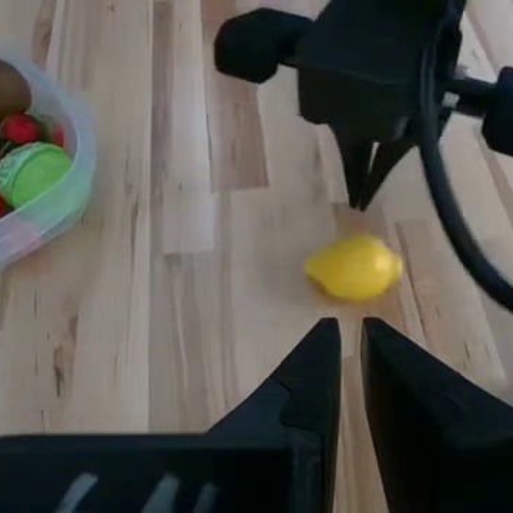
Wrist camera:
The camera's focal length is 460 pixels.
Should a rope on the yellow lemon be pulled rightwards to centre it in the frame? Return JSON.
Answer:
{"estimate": "no"}
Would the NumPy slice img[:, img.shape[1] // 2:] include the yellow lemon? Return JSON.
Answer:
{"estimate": "yes"}
